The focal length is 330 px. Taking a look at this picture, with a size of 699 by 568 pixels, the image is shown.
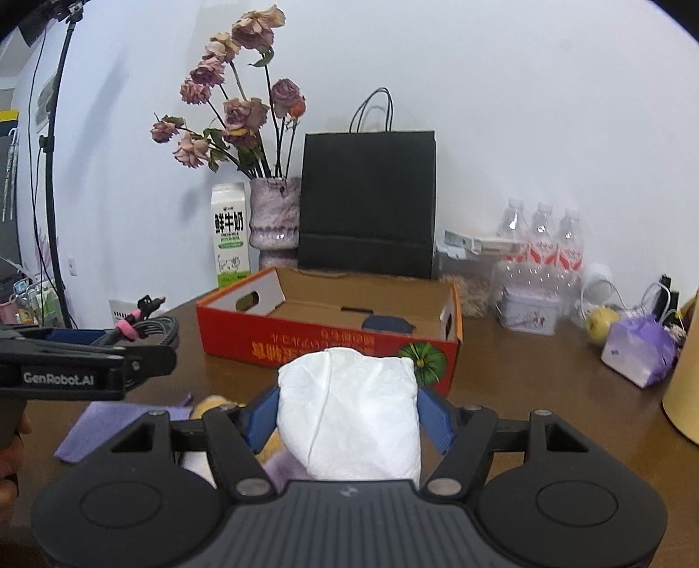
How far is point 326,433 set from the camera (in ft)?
0.364

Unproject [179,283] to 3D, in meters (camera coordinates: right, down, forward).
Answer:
(-0.535, -0.098, 0.909)

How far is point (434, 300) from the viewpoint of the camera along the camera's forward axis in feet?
1.731

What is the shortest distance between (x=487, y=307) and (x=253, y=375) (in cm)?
43.9

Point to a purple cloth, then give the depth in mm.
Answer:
(109,424), 246 mm

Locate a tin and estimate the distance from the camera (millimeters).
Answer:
[529,313], 495 millimeters

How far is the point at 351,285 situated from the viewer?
1.835 feet

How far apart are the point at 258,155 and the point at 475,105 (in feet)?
1.454

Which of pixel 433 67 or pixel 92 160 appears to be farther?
pixel 92 160

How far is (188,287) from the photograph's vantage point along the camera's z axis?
90.2 centimetres

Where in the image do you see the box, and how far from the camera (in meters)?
(305, 344), 0.358 meters

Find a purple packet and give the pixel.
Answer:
[638, 349]

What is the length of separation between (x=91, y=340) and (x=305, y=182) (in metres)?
0.480

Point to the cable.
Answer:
[153,326]

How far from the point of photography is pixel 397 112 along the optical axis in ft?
1.872

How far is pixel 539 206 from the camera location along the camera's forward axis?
527mm

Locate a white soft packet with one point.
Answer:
(344,375)

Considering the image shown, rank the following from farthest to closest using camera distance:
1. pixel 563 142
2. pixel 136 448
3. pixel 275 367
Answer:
pixel 563 142
pixel 275 367
pixel 136 448

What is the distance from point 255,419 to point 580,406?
1.224ft

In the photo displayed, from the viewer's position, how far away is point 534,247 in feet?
1.745

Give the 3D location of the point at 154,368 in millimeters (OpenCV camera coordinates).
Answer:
(-112, 30, 159)

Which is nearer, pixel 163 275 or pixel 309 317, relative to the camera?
pixel 309 317

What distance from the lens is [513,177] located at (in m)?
0.544
